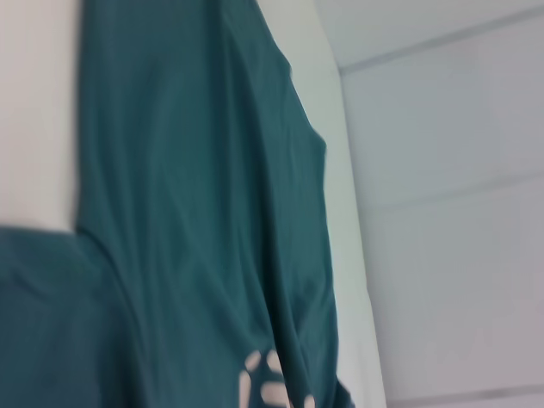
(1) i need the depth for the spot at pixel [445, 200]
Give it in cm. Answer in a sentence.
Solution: In this image, the depth of the spot at pixel [445, 200] is roughly 105.6 cm.
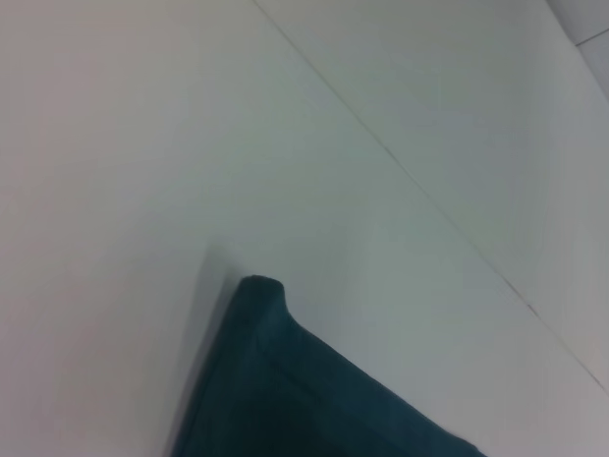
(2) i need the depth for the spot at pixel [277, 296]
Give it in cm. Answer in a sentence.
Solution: In this image, the depth of the spot at pixel [277, 296] is roughly 21.8 cm.
